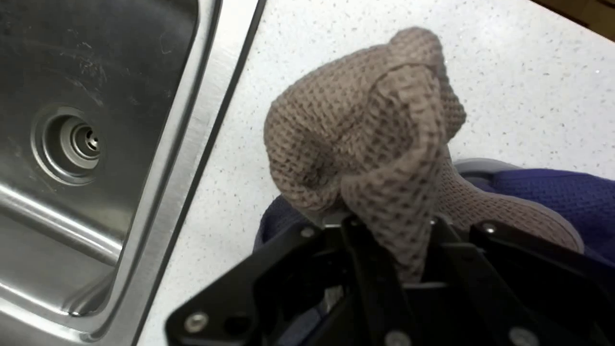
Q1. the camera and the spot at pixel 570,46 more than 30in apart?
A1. No

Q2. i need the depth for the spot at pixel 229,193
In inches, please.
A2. 13.4in

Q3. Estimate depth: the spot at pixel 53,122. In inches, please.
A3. 19.9in

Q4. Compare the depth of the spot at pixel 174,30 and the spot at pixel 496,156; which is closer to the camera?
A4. The spot at pixel 496,156

